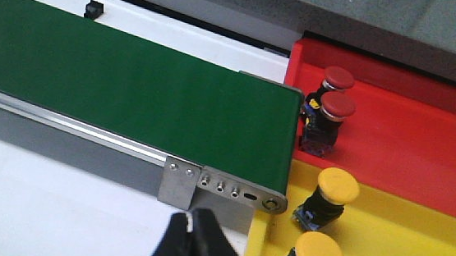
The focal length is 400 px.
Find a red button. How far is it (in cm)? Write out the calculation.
Location: (338, 76)
Edge pixels: (325, 71), (353, 85)
Span in pixels = sqrt((353 - 325)**2 + (85 - 71)**2) = 31 px
True span ~ 3.6 cm
Depth = focal length * true span / span in pixels = 400 * 3.6 / 31 = 46.5 cm
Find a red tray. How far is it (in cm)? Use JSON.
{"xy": [396, 144], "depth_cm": 53.0}
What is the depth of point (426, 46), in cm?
54.1
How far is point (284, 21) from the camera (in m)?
0.58
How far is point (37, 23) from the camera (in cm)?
45.1
